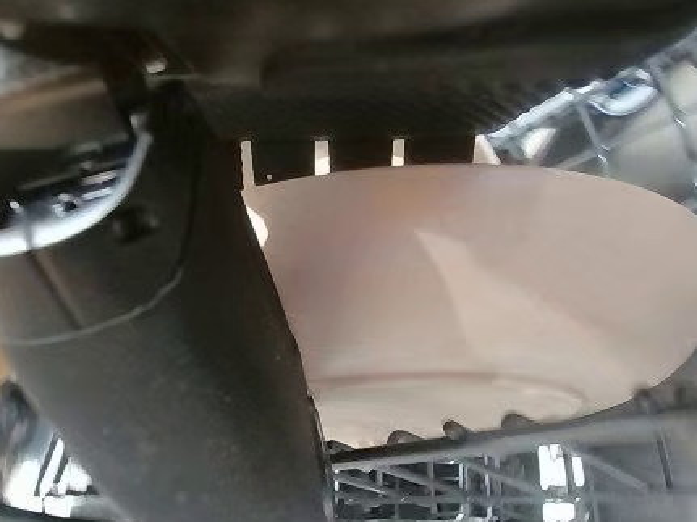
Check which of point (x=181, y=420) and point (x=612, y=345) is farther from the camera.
point (x=612, y=345)

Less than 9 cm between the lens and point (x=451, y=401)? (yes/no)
no

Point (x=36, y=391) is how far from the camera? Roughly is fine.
6 cm

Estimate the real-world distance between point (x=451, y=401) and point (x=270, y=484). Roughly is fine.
6 cm

